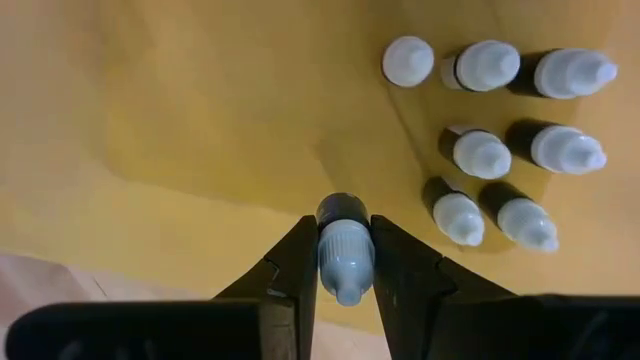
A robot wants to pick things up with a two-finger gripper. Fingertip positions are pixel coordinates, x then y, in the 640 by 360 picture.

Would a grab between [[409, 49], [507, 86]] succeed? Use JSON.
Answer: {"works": false, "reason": "blocked"}

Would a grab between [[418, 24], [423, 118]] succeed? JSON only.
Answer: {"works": false, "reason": "slips"}

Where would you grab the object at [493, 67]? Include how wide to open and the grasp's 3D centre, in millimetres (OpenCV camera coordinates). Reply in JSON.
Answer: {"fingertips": [[465, 18], [466, 114]], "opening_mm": 39, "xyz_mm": [62, -47, 135]}

